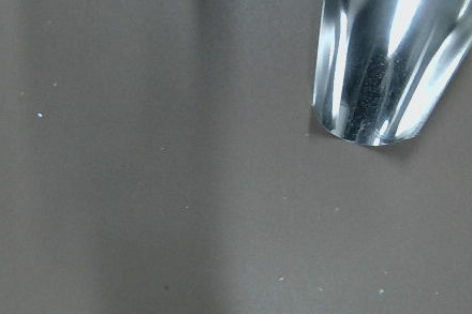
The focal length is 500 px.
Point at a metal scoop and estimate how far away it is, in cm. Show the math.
Pixel: (407, 6)
Edge pixels: (321, 30), (470, 47)
Size in the image = √((470 − 321)² + (47 − 30)²) = 150 px
Real size ≈ 8.9 cm
Distance = focal length × real size ÷ size in the image = 500 × 8.9 ÷ 150 = 29.7 cm
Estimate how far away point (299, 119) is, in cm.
33.1
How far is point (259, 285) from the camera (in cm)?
33.9
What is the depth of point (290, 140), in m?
0.332
